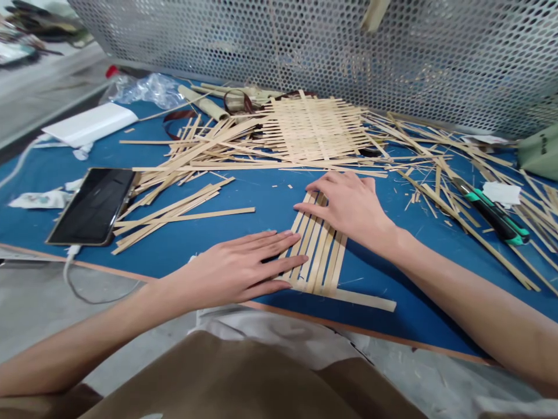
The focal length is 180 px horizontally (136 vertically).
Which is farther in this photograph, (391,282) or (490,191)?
(490,191)

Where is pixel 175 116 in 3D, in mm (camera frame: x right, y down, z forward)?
(-213, -252, 381)

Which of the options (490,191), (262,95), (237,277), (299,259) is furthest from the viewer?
(262,95)

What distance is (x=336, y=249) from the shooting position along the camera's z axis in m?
0.276

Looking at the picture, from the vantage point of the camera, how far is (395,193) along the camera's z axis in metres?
0.343

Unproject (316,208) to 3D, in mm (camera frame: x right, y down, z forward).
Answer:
(56, -1, 276)

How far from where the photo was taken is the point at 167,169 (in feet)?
1.042

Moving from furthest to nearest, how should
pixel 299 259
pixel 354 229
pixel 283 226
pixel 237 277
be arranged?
pixel 283 226
pixel 299 259
pixel 354 229
pixel 237 277

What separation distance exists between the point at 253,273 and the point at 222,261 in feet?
0.128

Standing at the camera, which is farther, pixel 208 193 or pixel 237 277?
pixel 208 193

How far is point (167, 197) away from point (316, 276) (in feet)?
0.947

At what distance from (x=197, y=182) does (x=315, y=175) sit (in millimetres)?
215

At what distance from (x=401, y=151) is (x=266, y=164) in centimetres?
30.4

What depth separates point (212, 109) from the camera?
38.8 cm

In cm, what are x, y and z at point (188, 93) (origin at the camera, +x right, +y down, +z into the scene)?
(-20.1, -34.3, 41.4)

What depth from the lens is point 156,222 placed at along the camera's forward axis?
27.8cm

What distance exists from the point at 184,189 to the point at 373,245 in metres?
0.313

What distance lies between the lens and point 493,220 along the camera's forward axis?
1.028 ft

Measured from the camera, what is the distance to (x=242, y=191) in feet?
1.054

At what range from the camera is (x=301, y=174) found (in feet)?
1.139

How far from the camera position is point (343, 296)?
0.240 metres

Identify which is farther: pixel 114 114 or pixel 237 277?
pixel 114 114

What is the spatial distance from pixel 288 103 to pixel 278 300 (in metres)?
0.472
